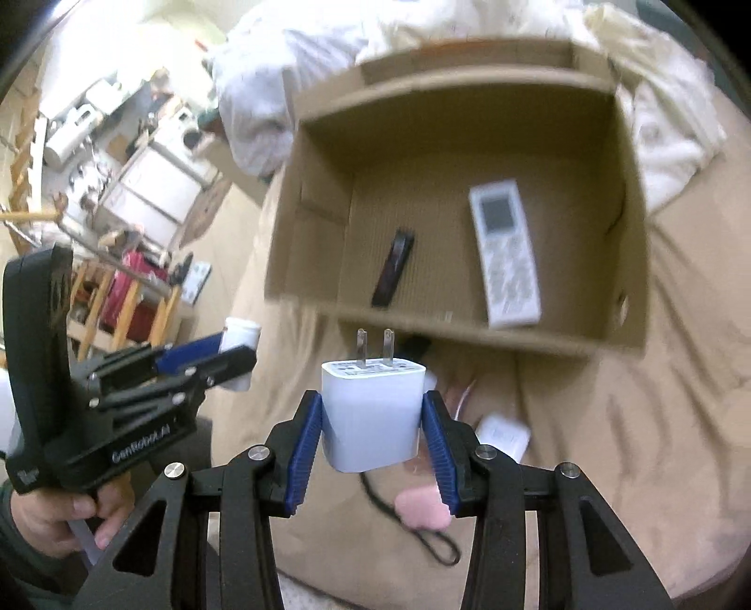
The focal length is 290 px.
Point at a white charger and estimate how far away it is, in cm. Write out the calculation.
Position in the image: (374, 397)
Opposite edges: (323, 400), (421, 400)
Size in the image = 421 − 323 = 98 px
Real size ≈ 3.9 cm
Distance from the camera = focal length × real size ÷ size in the image = 290 × 3.9 ÷ 98 = 11.5 cm
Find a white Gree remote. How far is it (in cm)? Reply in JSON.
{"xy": [512, 293], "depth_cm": 21.2}
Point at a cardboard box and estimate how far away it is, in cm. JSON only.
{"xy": [392, 147], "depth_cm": 26.2}
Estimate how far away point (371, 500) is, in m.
0.215
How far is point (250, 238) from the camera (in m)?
1.377
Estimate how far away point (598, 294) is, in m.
0.187
